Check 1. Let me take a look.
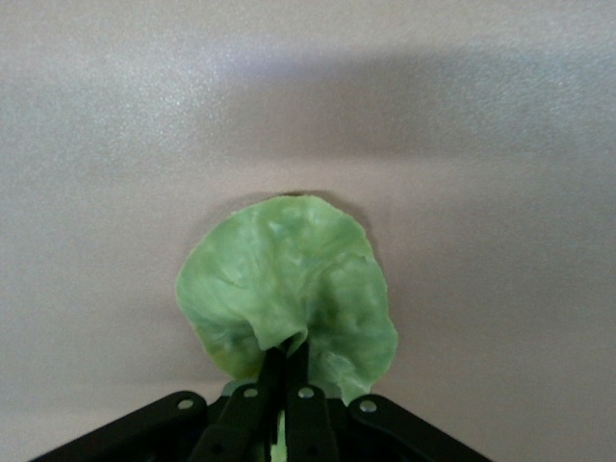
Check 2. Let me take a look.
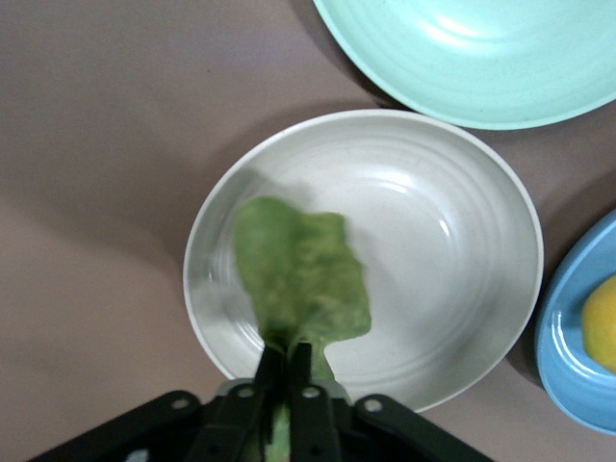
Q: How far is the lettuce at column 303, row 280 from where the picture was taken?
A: 15.0 cm
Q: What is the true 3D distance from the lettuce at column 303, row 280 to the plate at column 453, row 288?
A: 11.8 cm
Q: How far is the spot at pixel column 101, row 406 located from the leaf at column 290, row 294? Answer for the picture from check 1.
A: 11.3 cm
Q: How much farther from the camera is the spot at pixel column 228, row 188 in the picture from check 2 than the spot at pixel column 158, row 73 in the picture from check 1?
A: 5.7 cm
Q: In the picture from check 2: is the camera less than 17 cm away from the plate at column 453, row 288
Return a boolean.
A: false
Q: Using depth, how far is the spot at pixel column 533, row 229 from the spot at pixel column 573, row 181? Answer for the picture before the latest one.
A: 2.1 cm
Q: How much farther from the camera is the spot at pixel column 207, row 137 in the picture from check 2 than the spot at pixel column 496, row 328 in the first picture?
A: 4.0 cm
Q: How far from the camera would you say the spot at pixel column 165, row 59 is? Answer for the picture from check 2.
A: 18.1 cm
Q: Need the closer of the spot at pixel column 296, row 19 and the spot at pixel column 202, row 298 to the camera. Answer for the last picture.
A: the spot at pixel column 296, row 19
